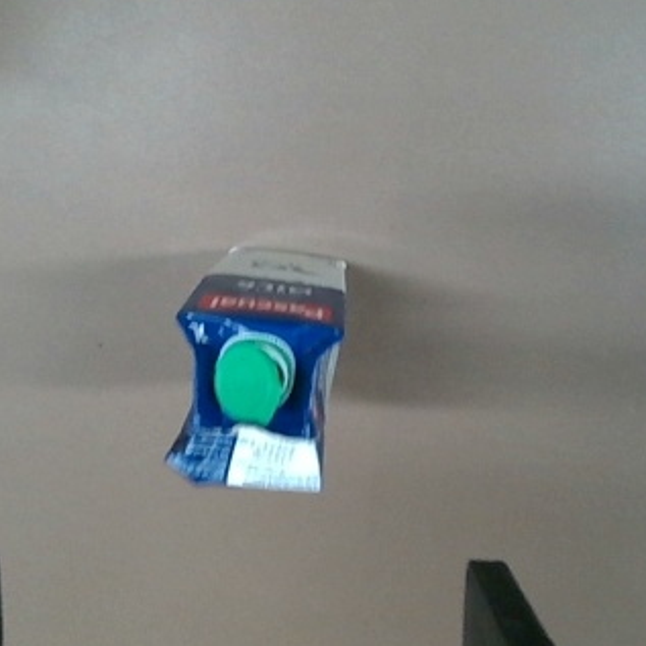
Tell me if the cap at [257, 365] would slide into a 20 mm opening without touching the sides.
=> Nope.
